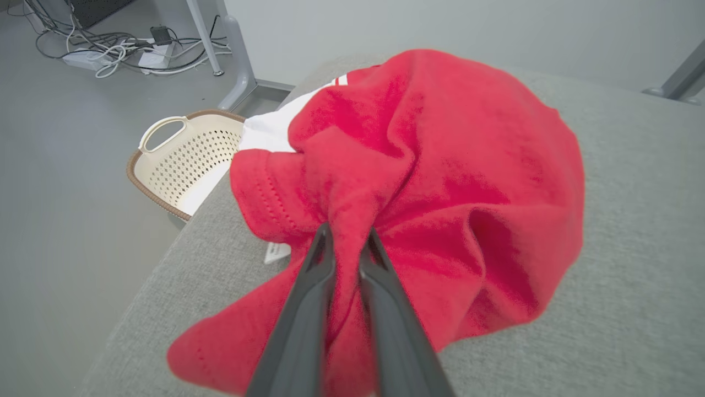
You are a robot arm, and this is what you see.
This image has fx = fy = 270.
the smooth grey floor @ (x=66, y=232) compared to the spot at (x=603, y=153), nearer:
the spot at (x=603, y=153)
dist the spot at (x=64, y=52) to the spot at (x=91, y=225):
38.2 inches
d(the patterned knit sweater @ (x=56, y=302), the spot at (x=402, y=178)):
not visible
depth offset the spot at (x=265, y=39) relative to the spot at (x=562, y=14):
8.6 inches
